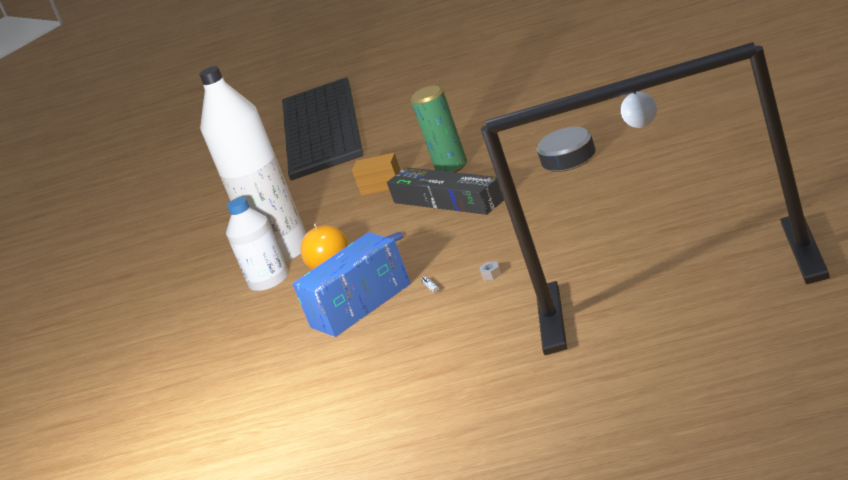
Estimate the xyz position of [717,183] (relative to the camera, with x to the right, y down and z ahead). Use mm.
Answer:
(407, -78, 2321)

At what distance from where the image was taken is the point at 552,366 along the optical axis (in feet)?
6.71

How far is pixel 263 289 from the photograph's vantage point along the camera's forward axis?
247.9 centimetres

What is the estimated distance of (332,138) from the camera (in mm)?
2870

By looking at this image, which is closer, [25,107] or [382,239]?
[382,239]

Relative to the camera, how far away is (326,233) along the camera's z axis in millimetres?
2431

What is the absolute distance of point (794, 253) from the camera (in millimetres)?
2076

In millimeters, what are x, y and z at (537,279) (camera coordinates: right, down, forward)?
(143, 50, 2103)

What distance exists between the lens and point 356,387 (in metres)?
2.15

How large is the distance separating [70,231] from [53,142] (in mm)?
490

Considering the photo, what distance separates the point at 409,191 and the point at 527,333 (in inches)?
19.24

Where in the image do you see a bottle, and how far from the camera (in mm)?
(248,160), 2463 mm

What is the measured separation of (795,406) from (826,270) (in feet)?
0.84

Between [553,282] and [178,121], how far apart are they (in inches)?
49.13

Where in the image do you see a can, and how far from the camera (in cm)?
(566, 149), 248.7 cm

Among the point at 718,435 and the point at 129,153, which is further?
the point at 129,153

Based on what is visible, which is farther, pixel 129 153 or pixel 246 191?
pixel 129 153

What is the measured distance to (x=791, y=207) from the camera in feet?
6.75

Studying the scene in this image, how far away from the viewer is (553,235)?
2341mm
